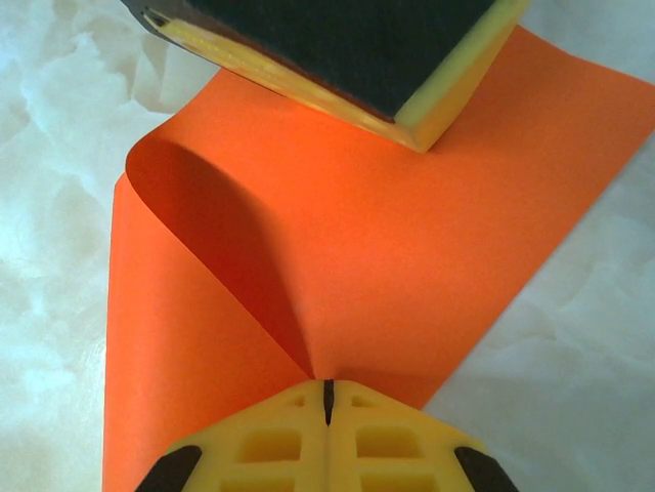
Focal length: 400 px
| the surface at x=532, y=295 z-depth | 9cm |
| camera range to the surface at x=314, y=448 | 6cm |
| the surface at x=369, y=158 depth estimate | 10cm |
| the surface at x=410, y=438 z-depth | 7cm |
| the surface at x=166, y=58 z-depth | 12cm |
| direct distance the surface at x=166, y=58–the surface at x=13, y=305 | 8cm |
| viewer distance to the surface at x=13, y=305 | 11cm |
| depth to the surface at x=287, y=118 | 11cm |
